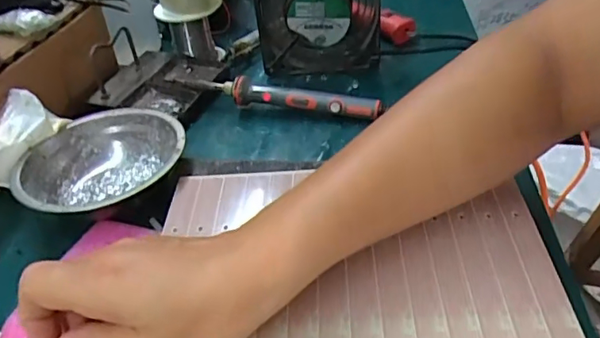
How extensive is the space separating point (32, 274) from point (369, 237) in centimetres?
17.8

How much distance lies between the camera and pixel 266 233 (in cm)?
28.6

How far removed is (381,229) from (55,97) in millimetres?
357

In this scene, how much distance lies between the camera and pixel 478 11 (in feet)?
4.430

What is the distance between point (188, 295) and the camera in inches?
10.39

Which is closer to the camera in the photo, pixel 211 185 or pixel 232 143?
pixel 211 185

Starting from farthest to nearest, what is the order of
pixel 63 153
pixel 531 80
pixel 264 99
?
pixel 264 99 > pixel 63 153 > pixel 531 80

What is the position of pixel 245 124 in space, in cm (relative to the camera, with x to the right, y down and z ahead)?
(-5.1, -4.2, 50.5)

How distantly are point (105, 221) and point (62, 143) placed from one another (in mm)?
102

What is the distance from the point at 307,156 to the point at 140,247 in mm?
204

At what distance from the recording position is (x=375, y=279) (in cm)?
31.3

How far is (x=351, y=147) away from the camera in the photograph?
312 mm

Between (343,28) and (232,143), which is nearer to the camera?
(232,143)

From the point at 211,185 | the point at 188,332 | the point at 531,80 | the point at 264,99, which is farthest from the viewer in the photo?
the point at 264,99

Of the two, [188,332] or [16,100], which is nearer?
[188,332]

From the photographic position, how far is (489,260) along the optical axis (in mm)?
325

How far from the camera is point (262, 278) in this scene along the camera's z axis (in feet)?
0.889

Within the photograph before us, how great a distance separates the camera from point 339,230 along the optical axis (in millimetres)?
291

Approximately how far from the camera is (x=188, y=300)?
0.264 metres

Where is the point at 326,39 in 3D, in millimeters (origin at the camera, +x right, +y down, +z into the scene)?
(27, -130, 546)

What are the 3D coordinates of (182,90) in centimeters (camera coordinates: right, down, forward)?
(-11.4, -7.6, 53.1)

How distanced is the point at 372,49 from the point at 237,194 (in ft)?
0.799

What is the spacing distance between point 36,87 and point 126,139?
0.366 feet
